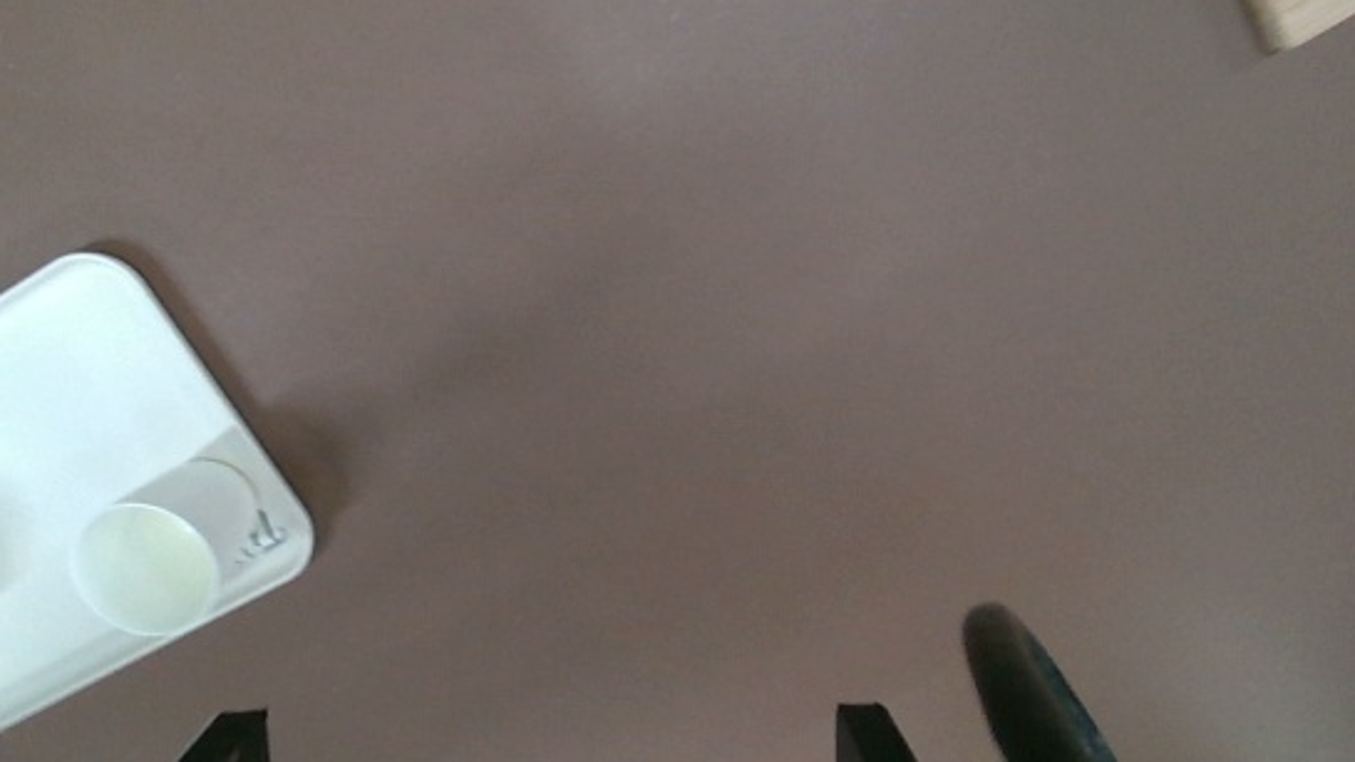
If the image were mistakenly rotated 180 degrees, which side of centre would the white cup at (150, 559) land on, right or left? Right
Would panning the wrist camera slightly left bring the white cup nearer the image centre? Yes
